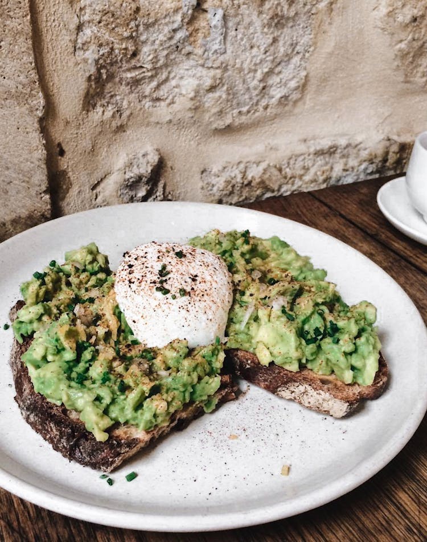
What gripper opening do I need for the toast slice at (74, 428)? ~10.7 cm
What gripper opening do I need for the poached egg? ~6.4 cm
Give the depth of the poached egg relative to the camera. ~46.4 cm
Estimate the distance from the camera to the toast slice at (74, 428). ~41.4 cm
